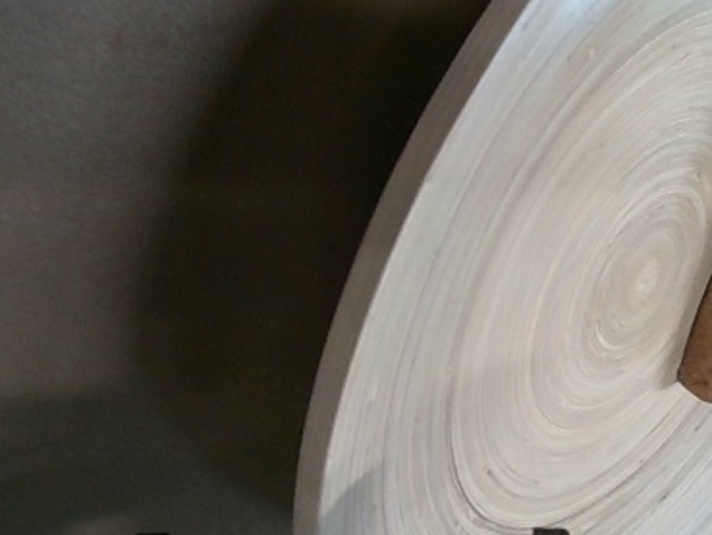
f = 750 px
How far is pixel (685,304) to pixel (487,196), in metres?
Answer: 0.147 metres
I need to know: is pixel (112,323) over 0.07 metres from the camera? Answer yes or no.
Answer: Yes
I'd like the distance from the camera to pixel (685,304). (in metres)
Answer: 0.267 metres
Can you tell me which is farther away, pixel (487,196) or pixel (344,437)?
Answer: Pixel (487,196)
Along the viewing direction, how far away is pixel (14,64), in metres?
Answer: 0.117 metres
